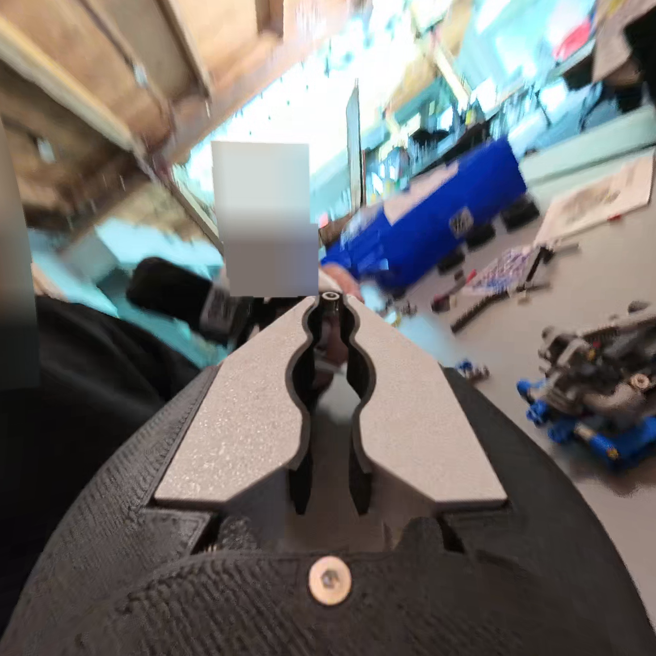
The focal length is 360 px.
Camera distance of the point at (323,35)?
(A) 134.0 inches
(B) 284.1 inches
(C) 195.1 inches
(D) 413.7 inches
C
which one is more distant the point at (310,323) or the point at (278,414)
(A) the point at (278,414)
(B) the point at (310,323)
B
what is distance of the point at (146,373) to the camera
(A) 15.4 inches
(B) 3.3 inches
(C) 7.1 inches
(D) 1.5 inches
A
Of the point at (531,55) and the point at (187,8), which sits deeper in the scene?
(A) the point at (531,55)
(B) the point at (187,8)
A
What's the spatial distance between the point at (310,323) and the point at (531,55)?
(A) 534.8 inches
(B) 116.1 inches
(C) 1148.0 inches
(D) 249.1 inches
D
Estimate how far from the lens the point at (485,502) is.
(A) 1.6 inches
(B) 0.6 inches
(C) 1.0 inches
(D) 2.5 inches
D
